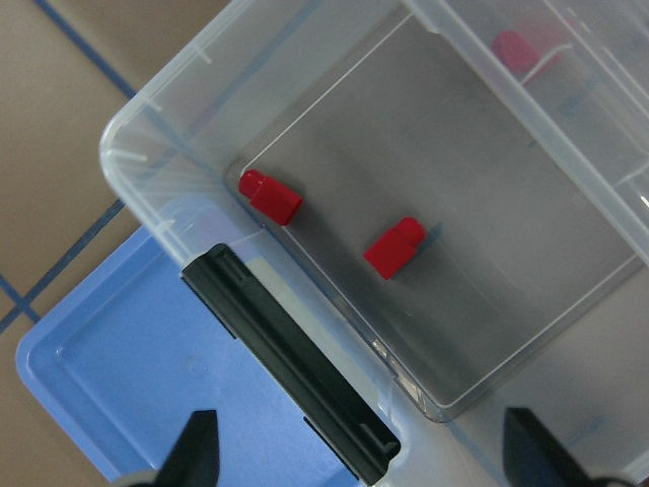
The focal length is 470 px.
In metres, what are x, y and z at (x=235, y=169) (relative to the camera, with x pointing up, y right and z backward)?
(0.072, -0.091, -0.459)

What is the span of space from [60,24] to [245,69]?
25.3 cm

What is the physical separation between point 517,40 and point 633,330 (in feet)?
0.951

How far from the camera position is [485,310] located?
1.470ft

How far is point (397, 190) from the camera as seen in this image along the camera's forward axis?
1.467 feet

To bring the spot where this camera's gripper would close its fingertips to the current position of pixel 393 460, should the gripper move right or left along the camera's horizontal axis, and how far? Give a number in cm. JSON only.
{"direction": "right", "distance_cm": 3.0}

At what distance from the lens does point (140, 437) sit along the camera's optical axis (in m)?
0.486

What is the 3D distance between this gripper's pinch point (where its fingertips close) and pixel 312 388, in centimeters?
13.9

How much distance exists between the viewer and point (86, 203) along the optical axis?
1.563 ft

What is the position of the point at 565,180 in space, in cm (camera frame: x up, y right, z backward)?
(5.8, 21.9, -43.3)

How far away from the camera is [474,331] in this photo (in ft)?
1.477

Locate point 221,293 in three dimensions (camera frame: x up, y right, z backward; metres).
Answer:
(-0.032, -0.067, -0.293)

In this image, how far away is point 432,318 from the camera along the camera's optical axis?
452mm

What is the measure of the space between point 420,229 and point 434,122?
104 millimetres

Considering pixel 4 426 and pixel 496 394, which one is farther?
pixel 4 426

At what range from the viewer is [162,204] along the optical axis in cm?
31.2

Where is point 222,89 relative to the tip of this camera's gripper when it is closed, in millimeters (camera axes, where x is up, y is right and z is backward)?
(172, -91, -187)

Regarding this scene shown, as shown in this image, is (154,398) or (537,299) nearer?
(537,299)

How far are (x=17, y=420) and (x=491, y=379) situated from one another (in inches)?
19.44

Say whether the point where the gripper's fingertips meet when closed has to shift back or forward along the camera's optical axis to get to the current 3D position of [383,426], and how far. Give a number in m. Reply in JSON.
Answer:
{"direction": "forward", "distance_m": 0.140}

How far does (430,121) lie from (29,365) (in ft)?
1.500

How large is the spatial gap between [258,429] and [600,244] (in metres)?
0.377

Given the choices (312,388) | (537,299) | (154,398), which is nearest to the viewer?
(312,388)

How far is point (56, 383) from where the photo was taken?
473mm

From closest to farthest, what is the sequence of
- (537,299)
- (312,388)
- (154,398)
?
1. (312,388)
2. (537,299)
3. (154,398)

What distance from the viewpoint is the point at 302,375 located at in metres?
0.294
